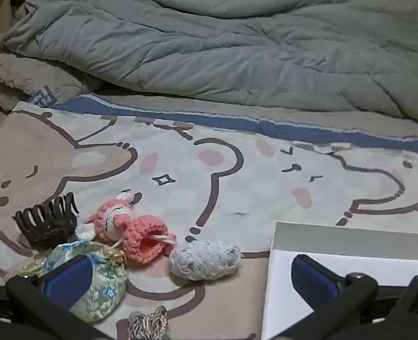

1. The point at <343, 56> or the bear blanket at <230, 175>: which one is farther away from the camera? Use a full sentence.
Of the point at <343, 56> and the bear blanket at <230, 175>, the camera is farther from the point at <343, 56>.
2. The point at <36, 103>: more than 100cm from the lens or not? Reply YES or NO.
NO
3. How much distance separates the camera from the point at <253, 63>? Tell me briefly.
Measured from the camera, the point at <253, 63> is 73.3cm away.
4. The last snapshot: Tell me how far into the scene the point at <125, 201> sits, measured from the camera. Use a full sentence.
Seen from the camera, the point at <125, 201> lies at a depth of 39.5cm.
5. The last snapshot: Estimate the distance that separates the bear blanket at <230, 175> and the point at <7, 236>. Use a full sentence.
A straight line from the bear blanket at <230, 175> to the point at <7, 236> would be 36.0cm long.
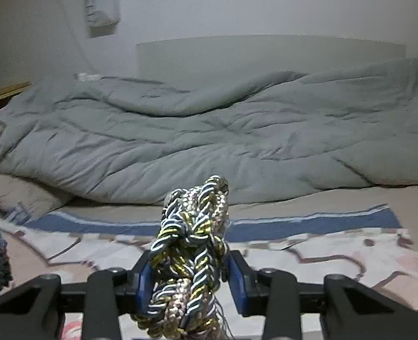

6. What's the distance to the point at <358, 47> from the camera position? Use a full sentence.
Relative to the camera, the point at <358, 47> sits at a depth of 111.1cm.
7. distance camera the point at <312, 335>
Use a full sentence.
The distance between the lens and the point at <312, 335> is 31.4cm.
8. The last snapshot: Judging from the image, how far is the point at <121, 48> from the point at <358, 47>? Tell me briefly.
The point at <121, 48> and the point at <358, 47> are 99.9cm apart.
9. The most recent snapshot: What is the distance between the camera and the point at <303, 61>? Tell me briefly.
The camera depth at the point at <303, 61> is 115.1cm.
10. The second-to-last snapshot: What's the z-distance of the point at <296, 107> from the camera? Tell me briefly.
From the lens, the point at <296, 107> is about 72.8cm away.
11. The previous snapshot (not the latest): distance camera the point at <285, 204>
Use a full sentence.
The point at <285, 204> has a depth from the camera of 45.2cm.
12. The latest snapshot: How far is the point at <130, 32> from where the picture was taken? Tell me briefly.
Measured from the camera, the point at <130, 32> is 116.8cm away.
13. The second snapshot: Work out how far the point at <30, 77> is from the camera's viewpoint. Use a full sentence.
Along the camera's viewing axis, the point at <30, 77> is 124.8cm out.
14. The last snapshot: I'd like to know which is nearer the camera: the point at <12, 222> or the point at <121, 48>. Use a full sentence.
Looking at the point at <12, 222> and the point at <121, 48>, what sits nearer the lens is the point at <12, 222>.
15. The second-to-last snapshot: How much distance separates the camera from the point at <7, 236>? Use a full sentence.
From the look of it, the point at <7, 236> is 37.1cm from the camera.
